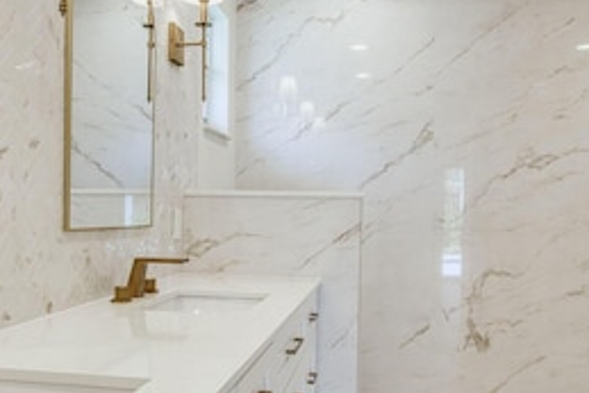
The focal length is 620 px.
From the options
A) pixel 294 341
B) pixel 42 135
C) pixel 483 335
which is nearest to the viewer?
pixel 42 135

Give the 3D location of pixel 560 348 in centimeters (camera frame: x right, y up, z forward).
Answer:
(138, -80, 334)

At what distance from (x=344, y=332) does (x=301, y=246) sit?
0.39 m

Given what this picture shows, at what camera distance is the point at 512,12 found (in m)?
3.42

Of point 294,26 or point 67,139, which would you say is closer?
point 67,139

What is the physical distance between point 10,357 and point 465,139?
2795mm

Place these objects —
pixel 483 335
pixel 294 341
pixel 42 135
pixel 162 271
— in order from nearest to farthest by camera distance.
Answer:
pixel 42 135 → pixel 294 341 → pixel 162 271 → pixel 483 335

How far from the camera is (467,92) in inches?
135

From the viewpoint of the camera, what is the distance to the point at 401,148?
345 centimetres

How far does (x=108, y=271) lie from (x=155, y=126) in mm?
644

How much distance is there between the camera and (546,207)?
337 centimetres

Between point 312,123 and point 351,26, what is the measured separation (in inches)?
22.9

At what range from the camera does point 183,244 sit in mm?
2608

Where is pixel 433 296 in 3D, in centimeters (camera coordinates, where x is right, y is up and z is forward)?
(74, -54, 340)

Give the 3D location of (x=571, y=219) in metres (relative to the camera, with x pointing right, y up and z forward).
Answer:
(1.44, -0.12, 3.36)

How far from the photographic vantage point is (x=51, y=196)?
60.1 inches

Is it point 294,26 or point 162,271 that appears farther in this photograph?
point 294,26

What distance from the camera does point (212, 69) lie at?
3096mm

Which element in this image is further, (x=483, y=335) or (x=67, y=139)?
(x=483, y=335)

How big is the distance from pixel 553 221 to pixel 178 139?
2039 millimetres

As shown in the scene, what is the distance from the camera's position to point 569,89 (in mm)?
3363

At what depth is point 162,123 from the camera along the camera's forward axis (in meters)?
2.37

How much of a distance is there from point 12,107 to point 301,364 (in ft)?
3.90
